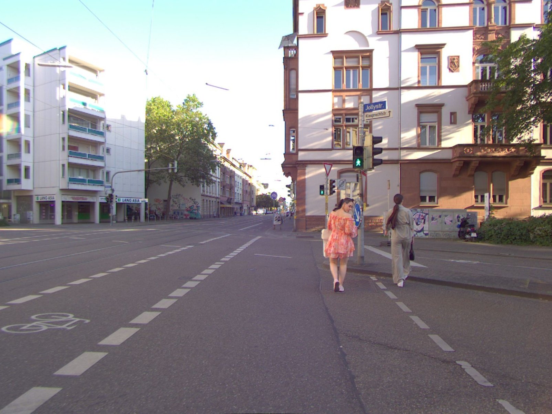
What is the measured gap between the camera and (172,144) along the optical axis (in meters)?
51.6

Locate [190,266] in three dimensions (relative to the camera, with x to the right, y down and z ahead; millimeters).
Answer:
(-2091, 1402, 8256)

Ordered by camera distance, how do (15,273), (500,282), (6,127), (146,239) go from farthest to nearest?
1. (6,127)
2. (146,239)
3. (15,273)
4. (500,282)

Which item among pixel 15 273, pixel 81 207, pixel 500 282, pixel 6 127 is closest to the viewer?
pixel 500 282

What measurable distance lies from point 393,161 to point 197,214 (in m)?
40.1

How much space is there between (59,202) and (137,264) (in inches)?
1348

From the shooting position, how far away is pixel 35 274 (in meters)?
7.28

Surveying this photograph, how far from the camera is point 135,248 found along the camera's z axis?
40.8 feet

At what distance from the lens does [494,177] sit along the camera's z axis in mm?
23763

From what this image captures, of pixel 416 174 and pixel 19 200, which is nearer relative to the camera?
pixel 416 174

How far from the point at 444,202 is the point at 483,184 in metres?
2.91

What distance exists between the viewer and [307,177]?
24353 mm

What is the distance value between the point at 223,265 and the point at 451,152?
67.7ft

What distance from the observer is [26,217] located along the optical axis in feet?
125

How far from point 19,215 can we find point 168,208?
2453 centimetres

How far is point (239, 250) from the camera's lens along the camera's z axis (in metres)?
11.6

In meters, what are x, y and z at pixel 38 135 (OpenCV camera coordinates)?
(-26.60, -7.69, 37.27)

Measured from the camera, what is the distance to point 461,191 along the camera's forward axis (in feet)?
77.4

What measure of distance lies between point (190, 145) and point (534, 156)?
41796mm

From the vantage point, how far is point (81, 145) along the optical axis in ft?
127

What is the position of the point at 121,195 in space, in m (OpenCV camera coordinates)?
(-20.02, -1.43, 43.38)

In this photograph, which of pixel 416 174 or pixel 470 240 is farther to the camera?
pixel 416 174
